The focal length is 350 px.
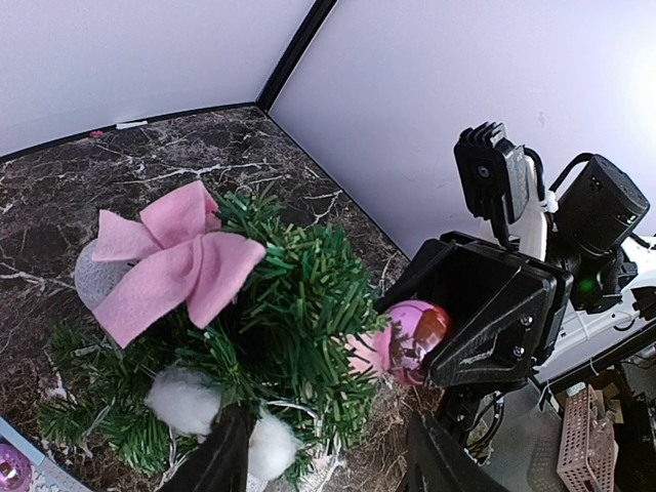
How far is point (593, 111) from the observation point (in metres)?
0.464

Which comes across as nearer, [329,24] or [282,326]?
[282,326]

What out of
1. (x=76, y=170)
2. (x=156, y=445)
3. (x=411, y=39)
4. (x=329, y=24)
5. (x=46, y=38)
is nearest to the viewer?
(x=156, y=445)

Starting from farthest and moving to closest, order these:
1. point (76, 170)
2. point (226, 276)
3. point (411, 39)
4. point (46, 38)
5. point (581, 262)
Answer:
point (411, 39), point (76, 170), point (46, 38), point (581, 262), point (226, 276)

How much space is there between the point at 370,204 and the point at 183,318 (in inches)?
27.39

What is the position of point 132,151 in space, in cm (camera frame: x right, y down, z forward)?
(-30.2, -15.6, 50.2)

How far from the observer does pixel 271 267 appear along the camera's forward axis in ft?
0.488

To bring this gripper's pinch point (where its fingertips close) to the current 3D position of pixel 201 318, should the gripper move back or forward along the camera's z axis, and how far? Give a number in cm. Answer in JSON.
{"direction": "forward", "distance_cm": 3.8}

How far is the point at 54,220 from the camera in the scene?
0.365m

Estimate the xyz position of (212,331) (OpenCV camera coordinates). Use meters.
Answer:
(-0.043, 0.034, 0.136)

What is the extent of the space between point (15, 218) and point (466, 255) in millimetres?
497

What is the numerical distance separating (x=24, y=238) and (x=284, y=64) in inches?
26.34

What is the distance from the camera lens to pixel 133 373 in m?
0.150

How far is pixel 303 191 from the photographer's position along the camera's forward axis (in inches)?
26.43

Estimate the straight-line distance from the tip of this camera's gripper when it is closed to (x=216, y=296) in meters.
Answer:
0.068

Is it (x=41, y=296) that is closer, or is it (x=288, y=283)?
(x=288, y=283)

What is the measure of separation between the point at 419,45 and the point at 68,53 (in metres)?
0.621

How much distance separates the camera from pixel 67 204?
387 millimetres

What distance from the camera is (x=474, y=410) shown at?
20.96 inches

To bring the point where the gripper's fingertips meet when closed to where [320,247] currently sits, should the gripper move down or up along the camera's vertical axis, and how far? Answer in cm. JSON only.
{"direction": "up", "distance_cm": 5.4}

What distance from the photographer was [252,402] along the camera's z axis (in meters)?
0.141

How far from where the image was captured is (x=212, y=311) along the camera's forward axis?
13.2 cm

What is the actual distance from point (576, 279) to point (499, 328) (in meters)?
0.160

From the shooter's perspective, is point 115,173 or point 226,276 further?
point 115,173

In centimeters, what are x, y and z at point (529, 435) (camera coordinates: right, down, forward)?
(45.2, 40.3, 58.7)

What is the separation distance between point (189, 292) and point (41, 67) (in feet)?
1.523

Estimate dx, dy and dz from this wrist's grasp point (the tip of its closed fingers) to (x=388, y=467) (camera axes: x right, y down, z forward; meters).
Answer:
(0.093, 0.246, 0.316)
